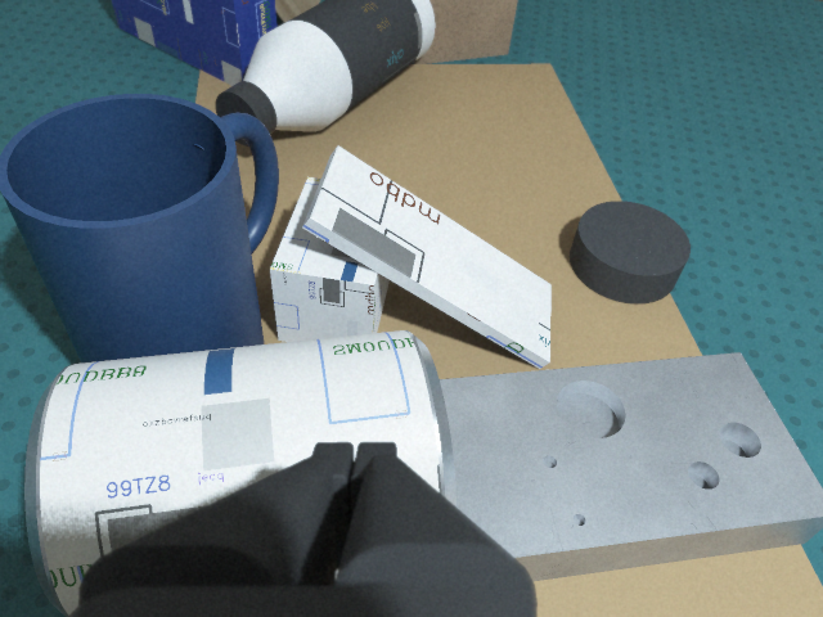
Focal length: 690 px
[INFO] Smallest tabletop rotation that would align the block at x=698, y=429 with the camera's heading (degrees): 77°
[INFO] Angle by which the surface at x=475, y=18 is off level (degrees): 90°
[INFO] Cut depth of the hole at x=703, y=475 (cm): 0.8 centimeters
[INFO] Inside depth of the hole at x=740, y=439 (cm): 1.1 centimeters
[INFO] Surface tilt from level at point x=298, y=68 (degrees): 45°
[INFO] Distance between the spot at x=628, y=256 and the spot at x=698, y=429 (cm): 9.6 centimeters
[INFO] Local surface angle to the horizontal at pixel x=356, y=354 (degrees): 20°
